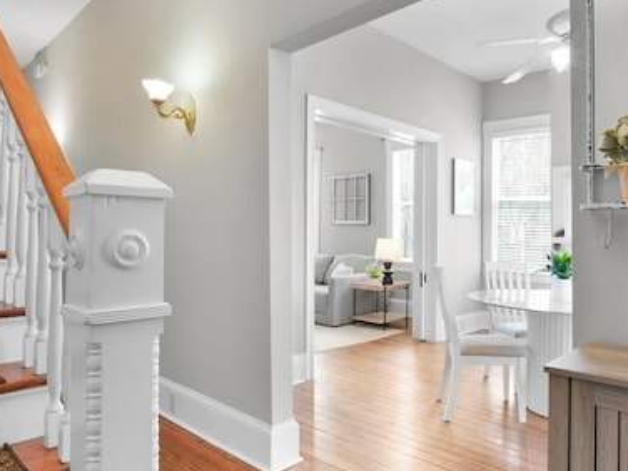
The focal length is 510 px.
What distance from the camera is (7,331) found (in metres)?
1.99

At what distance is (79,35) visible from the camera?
16.8 ft

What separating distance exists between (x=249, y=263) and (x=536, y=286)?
11.9ft

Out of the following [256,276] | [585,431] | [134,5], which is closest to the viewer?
[585,431]

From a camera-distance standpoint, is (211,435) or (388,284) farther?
(388,284)

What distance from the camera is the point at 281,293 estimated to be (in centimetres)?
280

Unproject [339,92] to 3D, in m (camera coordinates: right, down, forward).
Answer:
(0.24, -1.25, 4.43)

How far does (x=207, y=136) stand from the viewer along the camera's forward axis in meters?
3.22

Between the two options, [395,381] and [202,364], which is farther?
[395,381]

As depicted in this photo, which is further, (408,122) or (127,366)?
(408,122)

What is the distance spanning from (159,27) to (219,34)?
82 centimetres

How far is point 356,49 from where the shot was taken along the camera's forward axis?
179 inches

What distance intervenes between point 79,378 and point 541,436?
8.60ft

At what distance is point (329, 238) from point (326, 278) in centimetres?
112

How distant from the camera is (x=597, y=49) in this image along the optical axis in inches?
56.1

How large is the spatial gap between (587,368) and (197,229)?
2610mm

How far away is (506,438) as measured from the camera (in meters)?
2.91

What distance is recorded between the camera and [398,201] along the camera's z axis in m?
7.15

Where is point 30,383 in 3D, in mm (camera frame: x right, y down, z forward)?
(-862, 457, 1767)

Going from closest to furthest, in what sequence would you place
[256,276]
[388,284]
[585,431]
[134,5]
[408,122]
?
[585,431] → [256,276] → [134,5] → [408,122] → [388,284]

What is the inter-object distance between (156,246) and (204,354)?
2.10 m

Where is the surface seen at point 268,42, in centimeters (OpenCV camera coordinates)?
(-23, -102, 273)

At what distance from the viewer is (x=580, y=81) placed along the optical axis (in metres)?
1.48
